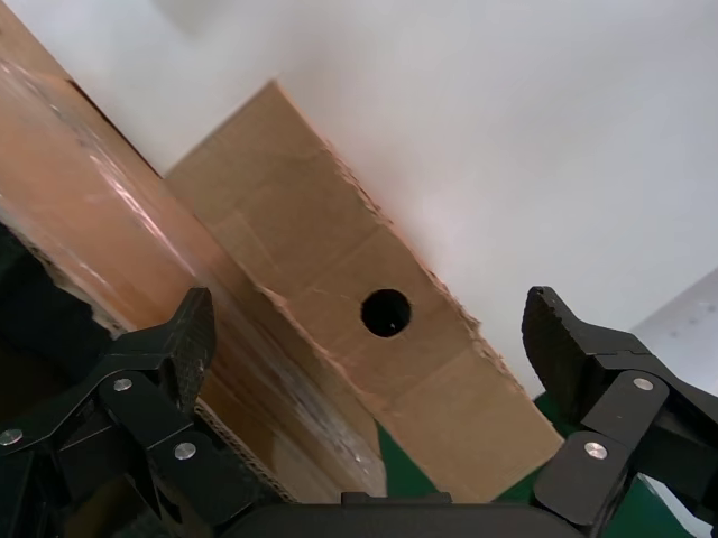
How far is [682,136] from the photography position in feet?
1.271

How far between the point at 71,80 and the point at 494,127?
11.90 inches

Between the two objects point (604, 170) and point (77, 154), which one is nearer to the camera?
point (77, 154)

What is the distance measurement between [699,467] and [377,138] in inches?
11.66

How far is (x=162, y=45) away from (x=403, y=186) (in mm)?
195

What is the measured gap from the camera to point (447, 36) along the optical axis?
0.342 m

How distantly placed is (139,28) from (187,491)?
1.099 feet

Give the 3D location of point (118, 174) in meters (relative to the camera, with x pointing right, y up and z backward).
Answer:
(-0.147, 0.058, -0.289)

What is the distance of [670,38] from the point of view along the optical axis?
36.1cm

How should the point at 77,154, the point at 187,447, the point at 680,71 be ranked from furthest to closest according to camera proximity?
the point at 680,71, the point at 77,154, the point at 187,447

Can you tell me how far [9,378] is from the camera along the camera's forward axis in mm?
427

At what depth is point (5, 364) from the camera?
426 mm

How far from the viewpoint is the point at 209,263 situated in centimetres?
31.2

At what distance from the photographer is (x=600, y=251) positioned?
1.364ft

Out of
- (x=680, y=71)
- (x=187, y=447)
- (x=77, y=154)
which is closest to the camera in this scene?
(x=187, y=447)

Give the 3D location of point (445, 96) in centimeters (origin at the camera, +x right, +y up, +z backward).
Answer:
(6.2, 12.3, -35.5)

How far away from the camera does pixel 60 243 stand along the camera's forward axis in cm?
19.6

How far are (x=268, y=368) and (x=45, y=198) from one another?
0.149 m

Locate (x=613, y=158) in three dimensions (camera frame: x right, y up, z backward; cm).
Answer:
(19.5, 8.5, -38.7)

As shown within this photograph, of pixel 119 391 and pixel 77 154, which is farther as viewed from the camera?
pixel 77 154

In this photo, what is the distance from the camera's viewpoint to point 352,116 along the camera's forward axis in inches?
13.82

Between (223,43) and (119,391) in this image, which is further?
(223,43)

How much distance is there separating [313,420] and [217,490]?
227 mm
